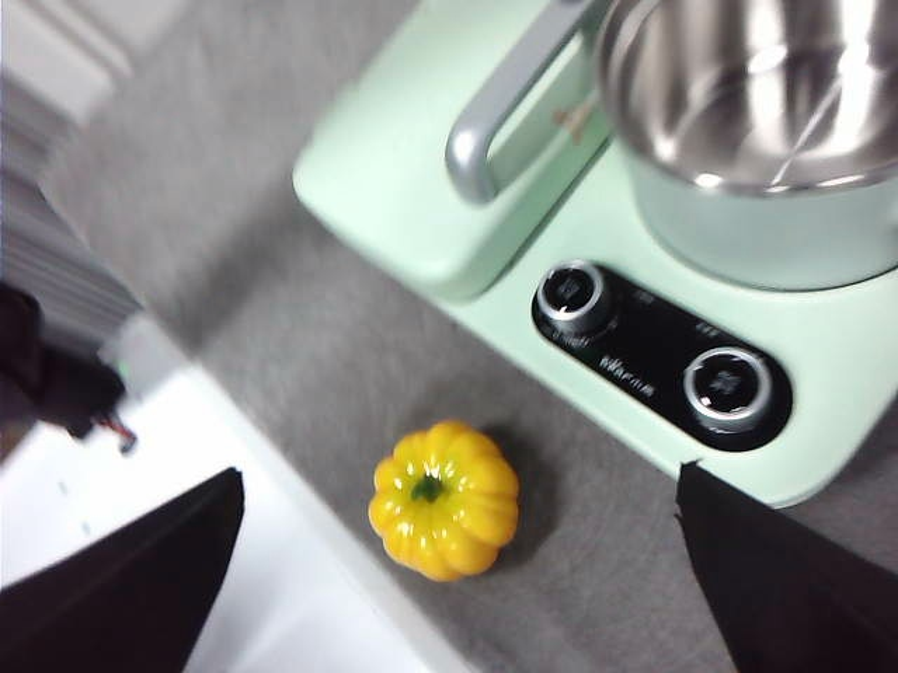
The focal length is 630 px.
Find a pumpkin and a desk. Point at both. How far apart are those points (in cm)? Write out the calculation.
Pumpkin: pixel (446, 501), depth ~ 31.9 cm
Desk: pixel (352, 337), depth ~ 45.3 cm
Gap across the image ~ 10.8 cm
Depth gap = 45.3 - 31.9 = 13.4 cm
Straight-line distance = sqrt(gap across the image**2 + depth gap**2) = sqrt(10.8**2 + 13.4**2) = 17.2 cm
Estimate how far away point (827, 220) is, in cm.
23.3
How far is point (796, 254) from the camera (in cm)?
25.8
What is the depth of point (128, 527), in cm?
9.7
